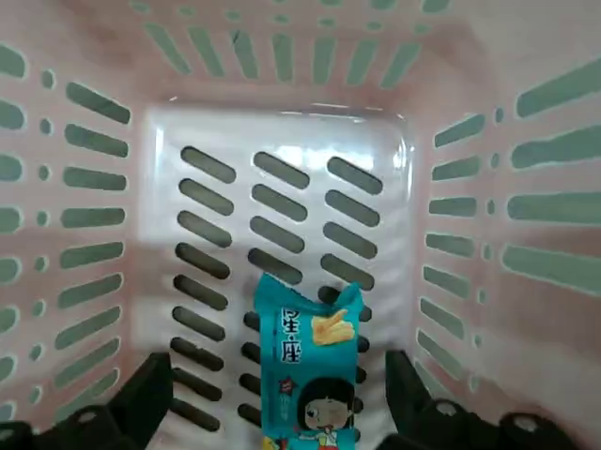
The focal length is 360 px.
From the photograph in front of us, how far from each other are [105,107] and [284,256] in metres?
0.12

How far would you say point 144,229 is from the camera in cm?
20.1

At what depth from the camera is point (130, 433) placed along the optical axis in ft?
0.36

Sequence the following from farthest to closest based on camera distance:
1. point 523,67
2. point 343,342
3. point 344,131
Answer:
point 344,131, point 343,342, point 523,67

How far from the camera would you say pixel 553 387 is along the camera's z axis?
0.10 m

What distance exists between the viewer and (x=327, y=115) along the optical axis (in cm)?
20.2

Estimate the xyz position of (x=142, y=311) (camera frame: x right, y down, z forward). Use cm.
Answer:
(-9.0, 4.8, 20.4)

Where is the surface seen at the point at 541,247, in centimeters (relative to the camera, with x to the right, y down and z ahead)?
(7.0, 0.6, 10.5)

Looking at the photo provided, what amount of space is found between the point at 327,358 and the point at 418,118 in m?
0.13

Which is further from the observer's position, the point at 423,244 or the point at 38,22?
the point at 423,244

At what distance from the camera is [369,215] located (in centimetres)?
20.5

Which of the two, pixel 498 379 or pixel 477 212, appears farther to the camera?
pixel 477 212

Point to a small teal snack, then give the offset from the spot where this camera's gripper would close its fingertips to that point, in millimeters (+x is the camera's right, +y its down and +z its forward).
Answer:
(309, 367), offset (12, 12, 16)

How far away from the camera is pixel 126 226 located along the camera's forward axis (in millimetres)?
189

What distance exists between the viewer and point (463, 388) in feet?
0.46

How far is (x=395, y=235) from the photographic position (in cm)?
20.5

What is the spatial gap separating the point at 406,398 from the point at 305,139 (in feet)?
0.47

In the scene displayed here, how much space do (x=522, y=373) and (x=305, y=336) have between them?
0.09 metres
